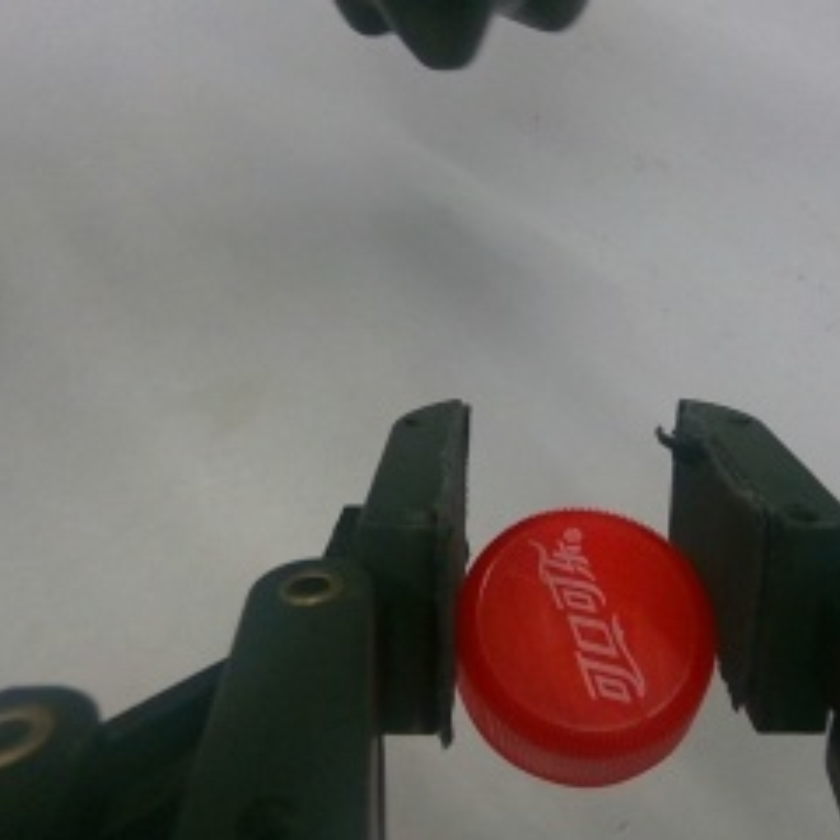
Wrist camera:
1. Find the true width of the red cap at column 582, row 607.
24 mm
